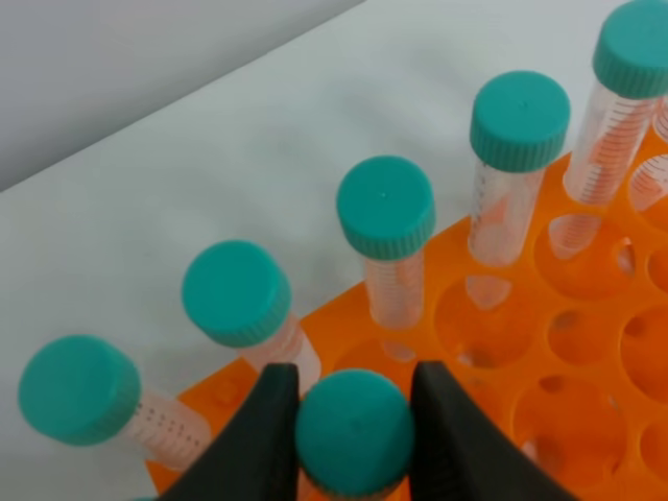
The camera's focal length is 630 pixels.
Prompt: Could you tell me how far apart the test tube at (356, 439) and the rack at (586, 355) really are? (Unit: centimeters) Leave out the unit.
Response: 9.7

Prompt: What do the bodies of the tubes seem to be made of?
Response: They seem to be made of clear plastic.

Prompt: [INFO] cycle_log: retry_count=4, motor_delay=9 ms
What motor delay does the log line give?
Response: 9 ms

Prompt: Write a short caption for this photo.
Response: A black gripper reaches for a capped tube among others in a rack.

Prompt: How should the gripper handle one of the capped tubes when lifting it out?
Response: Grip gently and lift straight up.

